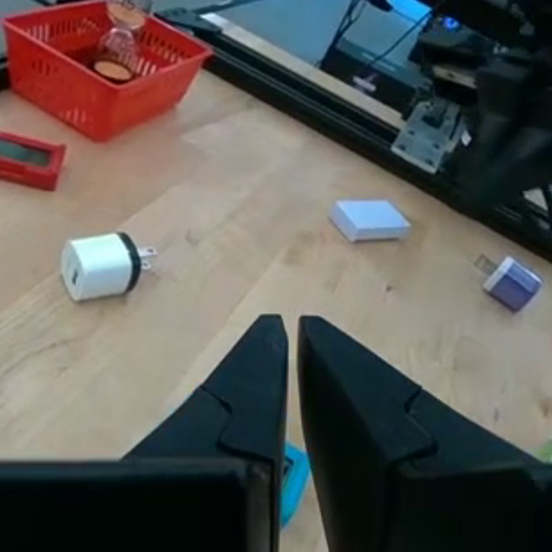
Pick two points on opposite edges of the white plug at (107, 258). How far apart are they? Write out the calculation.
Actual span ≈ 3.3 cm
Opposite edges: (104, 234), (113, 295)
Span in pixels = √((113 − 104)² + (295 − 234)²) = 62 px
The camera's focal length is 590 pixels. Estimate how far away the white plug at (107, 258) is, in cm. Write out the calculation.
Distance from the camera = focal length × actual span ÷ span in pixels = 590 × 3.3 ÷ 62 = 31.4 cm
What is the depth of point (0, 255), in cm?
32.5
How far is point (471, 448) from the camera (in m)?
0.061
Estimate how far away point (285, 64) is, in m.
0.718
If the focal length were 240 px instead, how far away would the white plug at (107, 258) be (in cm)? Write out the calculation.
Distance from the camera = focal length × actual span ÷ span in pixels = 240 × 3.3 ÷ 62 = 12.8 cm
